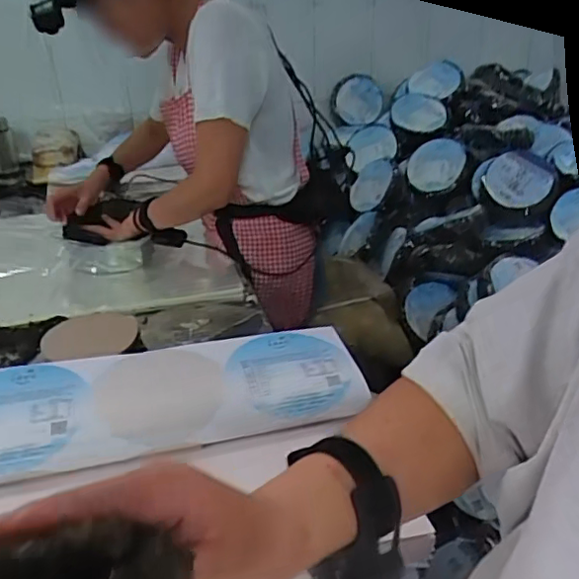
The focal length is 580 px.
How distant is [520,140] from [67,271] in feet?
3.371

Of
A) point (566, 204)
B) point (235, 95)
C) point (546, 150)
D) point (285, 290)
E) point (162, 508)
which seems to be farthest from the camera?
point (546, 150)

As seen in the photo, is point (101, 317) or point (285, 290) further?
point (285, 290)

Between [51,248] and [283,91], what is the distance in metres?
0.533

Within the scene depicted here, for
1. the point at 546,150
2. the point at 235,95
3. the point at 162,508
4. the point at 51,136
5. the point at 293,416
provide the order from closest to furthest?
the point at 162,508, the point at 293,416, the point at 235,95, the point at 546,150, the point at 51,136

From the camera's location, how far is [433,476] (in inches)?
14.33

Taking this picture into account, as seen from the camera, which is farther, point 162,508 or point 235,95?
point 235,95

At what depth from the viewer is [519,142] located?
134.0 cm

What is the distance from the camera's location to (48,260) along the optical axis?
3.643 feet

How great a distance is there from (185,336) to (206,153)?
30.8 centimetres

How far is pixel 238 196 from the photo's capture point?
1072 mm

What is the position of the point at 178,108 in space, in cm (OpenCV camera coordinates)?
(-19.6, -32.0, 103.2)

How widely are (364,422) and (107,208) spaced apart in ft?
3.210

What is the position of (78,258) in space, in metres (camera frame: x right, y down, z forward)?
(-0.396, -0.058, 1.097)

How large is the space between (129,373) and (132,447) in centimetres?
10.7

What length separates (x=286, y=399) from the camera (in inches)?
27.50

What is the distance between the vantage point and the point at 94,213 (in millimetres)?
1215

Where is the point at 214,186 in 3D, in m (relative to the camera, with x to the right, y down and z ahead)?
(-0.128, -0.177, 1.004)

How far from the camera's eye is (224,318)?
2.896 feet

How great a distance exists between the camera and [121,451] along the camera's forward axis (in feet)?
2.210

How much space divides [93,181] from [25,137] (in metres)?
0.661

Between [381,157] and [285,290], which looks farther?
[381,157]

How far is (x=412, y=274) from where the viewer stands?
4.333 ft
